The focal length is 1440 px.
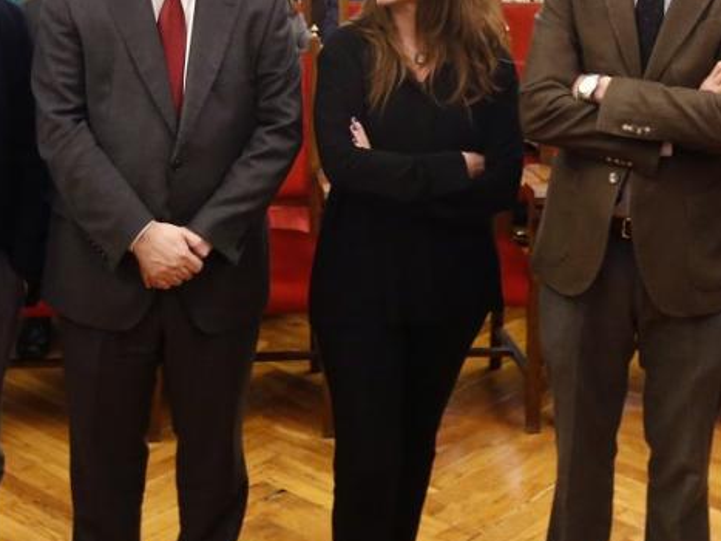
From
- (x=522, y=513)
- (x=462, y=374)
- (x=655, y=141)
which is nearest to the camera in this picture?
(x=655, y=141)

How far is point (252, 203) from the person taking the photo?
3164mm

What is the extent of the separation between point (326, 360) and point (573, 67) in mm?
837

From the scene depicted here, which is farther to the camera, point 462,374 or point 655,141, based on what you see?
point 462,374

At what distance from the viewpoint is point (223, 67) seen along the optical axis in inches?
124

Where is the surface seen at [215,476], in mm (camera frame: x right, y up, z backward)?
(-342, -480, -3447)

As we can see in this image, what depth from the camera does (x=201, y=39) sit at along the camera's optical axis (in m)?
3.13

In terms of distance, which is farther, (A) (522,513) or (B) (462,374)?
(B) (462,374)

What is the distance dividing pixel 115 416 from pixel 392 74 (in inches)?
39.6

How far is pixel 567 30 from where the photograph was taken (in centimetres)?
310

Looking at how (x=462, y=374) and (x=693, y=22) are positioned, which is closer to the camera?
(x=693, y=22)

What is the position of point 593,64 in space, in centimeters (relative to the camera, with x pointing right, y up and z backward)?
(50, 44, -307)

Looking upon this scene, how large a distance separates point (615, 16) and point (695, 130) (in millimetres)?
320

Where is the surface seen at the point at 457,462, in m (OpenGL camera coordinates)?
(0.31, -0.60, -4.69)

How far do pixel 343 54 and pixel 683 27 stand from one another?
718 millimetres

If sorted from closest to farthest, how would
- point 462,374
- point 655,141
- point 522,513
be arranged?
point 655,141, point 522,513, point 462,374

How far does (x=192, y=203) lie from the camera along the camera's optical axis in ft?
10.4

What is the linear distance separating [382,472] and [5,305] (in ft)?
3.07

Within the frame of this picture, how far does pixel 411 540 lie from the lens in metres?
3.46

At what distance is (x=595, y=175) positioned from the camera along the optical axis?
10.1ft

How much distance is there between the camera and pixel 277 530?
14.0 ft

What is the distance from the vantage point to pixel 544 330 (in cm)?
330

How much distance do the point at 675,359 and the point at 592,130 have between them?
54cm
